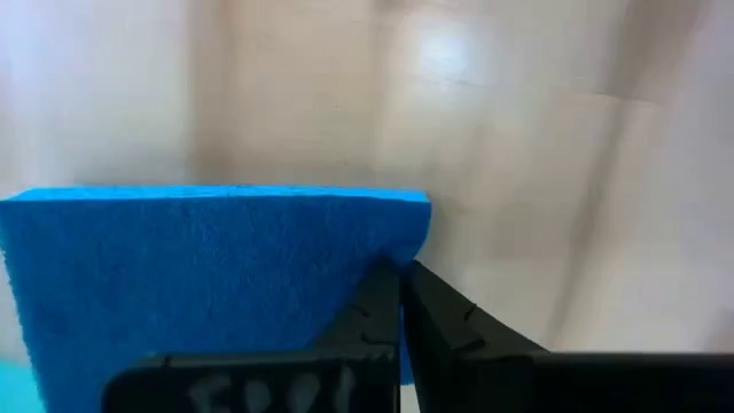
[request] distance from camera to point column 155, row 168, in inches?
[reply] That's 4 in.
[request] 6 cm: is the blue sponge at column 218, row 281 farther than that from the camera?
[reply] yep
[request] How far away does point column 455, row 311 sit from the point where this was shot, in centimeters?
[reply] Maybe 7 cm.
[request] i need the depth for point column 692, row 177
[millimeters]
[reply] Looks like 116 mm.
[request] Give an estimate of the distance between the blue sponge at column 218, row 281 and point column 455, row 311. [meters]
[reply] About 0.06 m apart.
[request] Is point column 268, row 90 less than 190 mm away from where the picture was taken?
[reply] yep
